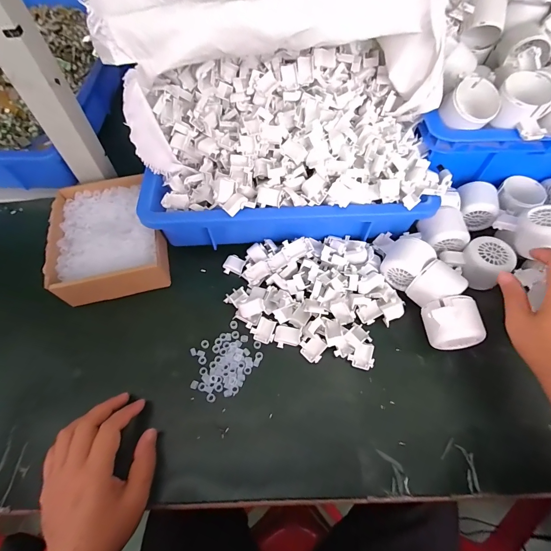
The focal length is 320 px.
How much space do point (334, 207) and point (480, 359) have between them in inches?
9.88

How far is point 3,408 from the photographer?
36.3 centimetres

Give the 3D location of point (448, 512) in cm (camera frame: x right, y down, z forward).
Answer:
(26.4, 36.3, 48.2)

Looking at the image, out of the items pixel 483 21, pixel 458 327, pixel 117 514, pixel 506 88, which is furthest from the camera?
pixel 483 21

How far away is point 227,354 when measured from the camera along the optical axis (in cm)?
38.3

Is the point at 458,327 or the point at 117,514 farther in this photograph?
the point at 458,327

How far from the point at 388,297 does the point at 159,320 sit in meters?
0.291

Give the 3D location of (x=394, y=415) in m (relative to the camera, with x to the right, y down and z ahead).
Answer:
(0.131, 0.154, 0.347)

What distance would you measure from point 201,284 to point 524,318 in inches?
14.58

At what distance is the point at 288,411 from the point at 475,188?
394 mm

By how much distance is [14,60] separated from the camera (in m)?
0.339

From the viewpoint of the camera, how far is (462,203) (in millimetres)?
446

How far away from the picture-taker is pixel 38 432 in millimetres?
340

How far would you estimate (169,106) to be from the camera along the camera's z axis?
1.286 feet

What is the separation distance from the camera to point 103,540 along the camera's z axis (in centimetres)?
27.1

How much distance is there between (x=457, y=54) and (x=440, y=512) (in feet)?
2.189

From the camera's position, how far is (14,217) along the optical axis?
508 millimetres

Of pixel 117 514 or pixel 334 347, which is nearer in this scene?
pixel 117 514

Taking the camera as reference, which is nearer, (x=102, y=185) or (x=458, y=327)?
(x=458, y=327)

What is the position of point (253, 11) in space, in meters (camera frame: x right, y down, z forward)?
(-0.021, -0.244, 0.299)

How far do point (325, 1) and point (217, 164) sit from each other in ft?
0.677

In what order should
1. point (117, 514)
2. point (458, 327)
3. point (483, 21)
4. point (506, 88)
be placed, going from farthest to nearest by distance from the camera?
point (483, 21), point (506, 88), point (458, 327), point (117, 514)

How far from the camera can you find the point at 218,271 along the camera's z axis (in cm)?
44.2
